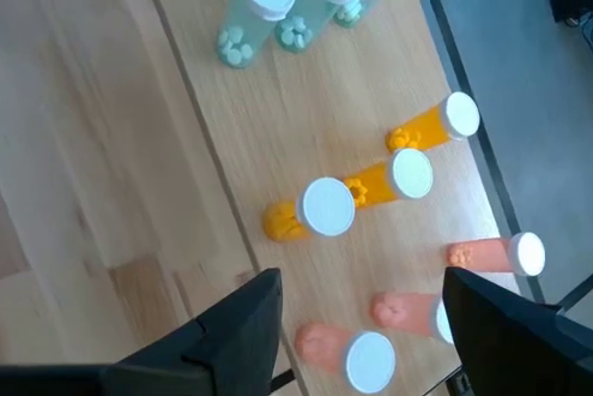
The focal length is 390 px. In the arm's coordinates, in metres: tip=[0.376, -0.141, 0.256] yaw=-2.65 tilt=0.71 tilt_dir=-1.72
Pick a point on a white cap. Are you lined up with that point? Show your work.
White cap: pixel (370, 358)
Where the gripper would land if lowered straight down: (208, 287)
Gap right in the picture ≈ 0.038 m
Gap up in the picture ≈ -0.032 m
Picture right, in the arm's axes = (cos(yaw), sin(yaw)) = (cos(-2.65), sin(-2.65)) = (-0.882, -0.472)
Picture up, in the arm's axes = (-sin(yaw), cos(yaw)) = (0.472, -0.882)
Move = gap right × picture right + gap up × picture up = 0.038 × (-0.882, -0.472) + (-0.032) × (0.472, -0.882) = (-0.049, 0.010) m
Target = tip + move = (0.376, -0.141) + (-0.049, 0.010) = (0.327, -0.131) m
Length of the move = √((-0.049)² + 0.010²) = 0.050 m
Lined up (within 0.02 m)? 0.050 ≥ 0.02, so no
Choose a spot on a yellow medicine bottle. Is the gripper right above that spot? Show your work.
Yellow medicine bottle: pixel (448, 121)
Where the gripper would land if lowered straight down: (208, 287)
Gap right in the picture ≈ 0.099 m
Gap up in the picture ≈ 0.097 m
Picture right, in the arm's axes = (cos(yaw), sin(yaw)) = (cos(-2.65), sin(-2.65)) = (-0.882, -0.472)
Picture up, in the arm's axes = (-sin(yaw), cos(yaw)) = (0.472, -0.882)
Move = gap right × picture right + gap up × picture up = 0.099 × (-0.882, -0.472) + 0.097 × (0.472, -0.882) = (-0.042, -0.132) m
Target = tip + move = (0.376, -0.141) + (-0.042, -0.132) = (0.334, -0.273) m
Length of the move = √((-0.042)² + (-0.132)²) = 0.139 m
Lined up (within 0.02 m)? 0.139 ≥ 0.02, so no
